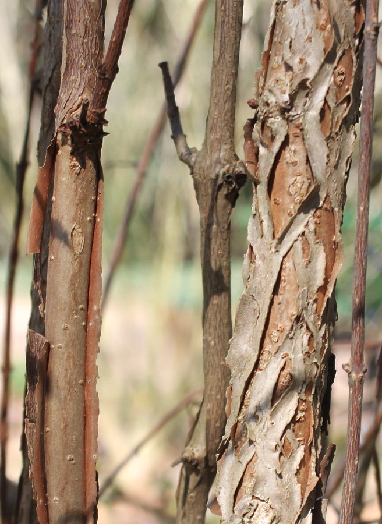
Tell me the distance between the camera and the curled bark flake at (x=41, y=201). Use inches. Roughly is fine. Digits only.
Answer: 12
